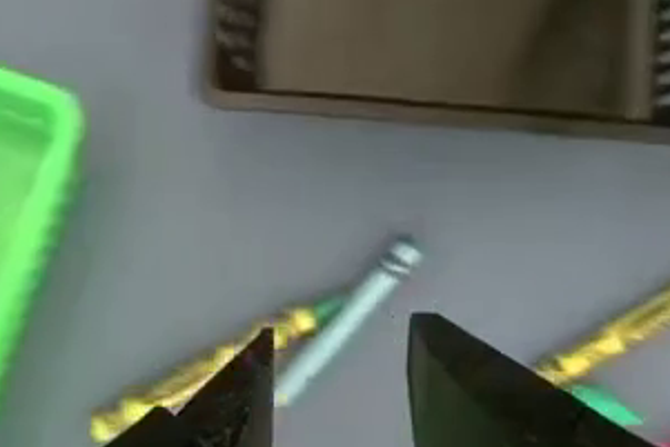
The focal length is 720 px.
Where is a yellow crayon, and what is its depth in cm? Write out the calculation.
Position in the image: (299, 321)
Edges: (91, 435), (339, 300)
Size in the image = √((339 − 91)² + (435 − 300)²) = 282 px
Real size ≈ 9.1 cm
Depth = focal length × real size ÷ size in the image = 720 × 9.1 ÷ 282 = 23.2 cm
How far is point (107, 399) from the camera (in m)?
0.237
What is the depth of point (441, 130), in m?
0.238
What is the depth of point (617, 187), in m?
0.237
